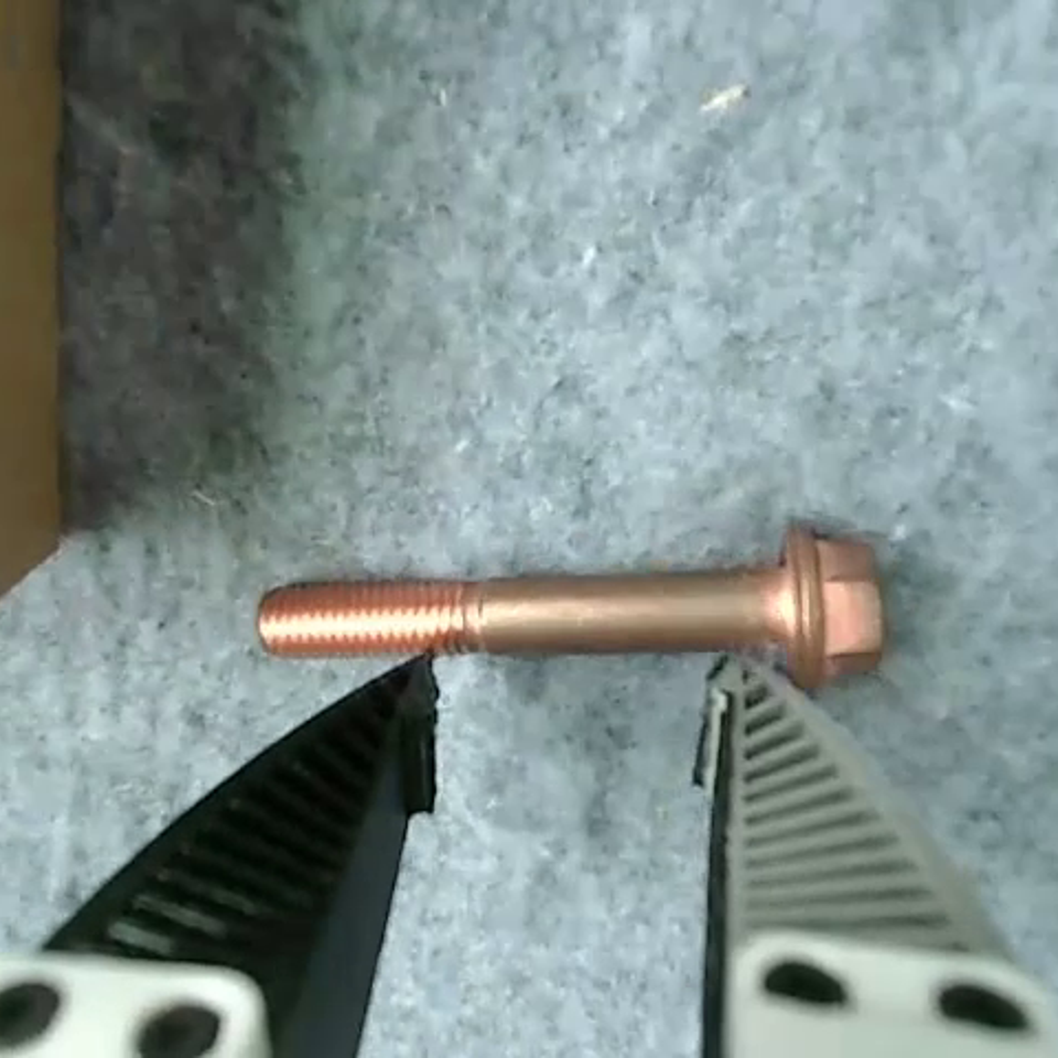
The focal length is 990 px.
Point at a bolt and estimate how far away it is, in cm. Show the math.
Pixel: (565, 611)
Endpoints: (258, 607), (882, 607)
Apparent span = 882 - 258 = 624 px
True span ≈ 7.7 cm
Depth = focal length × true span / apparent span = 990 × 7.7 / 624 = 12.2 cm
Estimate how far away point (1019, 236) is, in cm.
10.3
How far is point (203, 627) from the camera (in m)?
0.135
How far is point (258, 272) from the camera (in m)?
0.115
